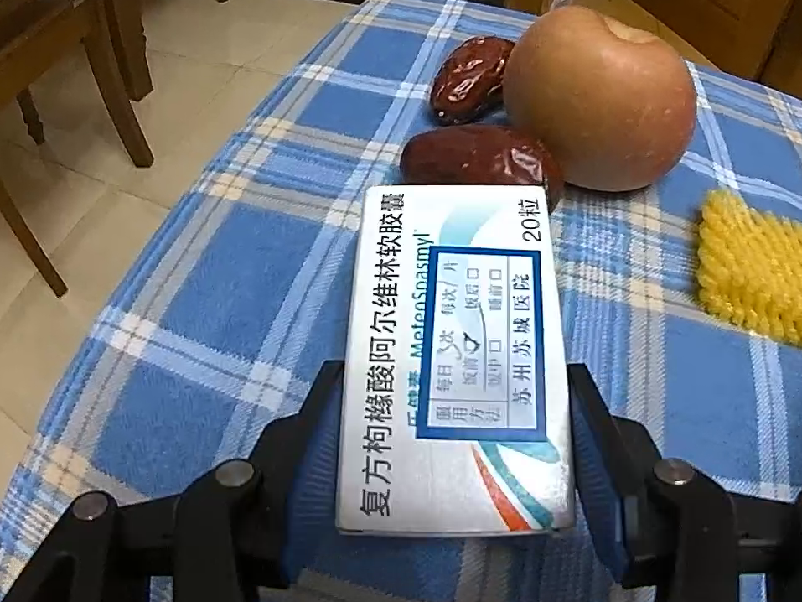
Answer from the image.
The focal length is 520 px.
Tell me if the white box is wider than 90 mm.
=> nope
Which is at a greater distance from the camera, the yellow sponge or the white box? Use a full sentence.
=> Of the yellow sponge and the white box, the more remote from the camera is the yellow sponge.
